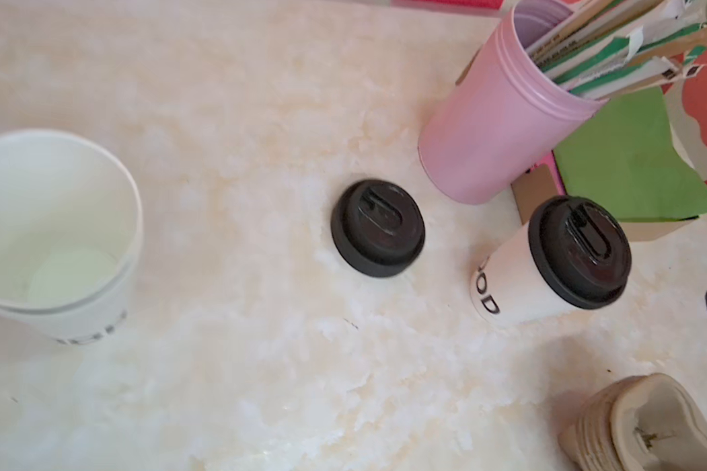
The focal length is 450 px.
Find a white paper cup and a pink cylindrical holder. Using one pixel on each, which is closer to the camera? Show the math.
White paper cup: pixel (31, 221), depth ≈ 27.7 cm
Pink cylindrical holder: pixel (507, 114), depth ≈ 37.9 cm
Depths: 27.7 < 37.9
Answer: white paper cup
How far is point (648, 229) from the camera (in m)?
0.51
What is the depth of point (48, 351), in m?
0.31
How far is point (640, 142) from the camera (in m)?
0.56
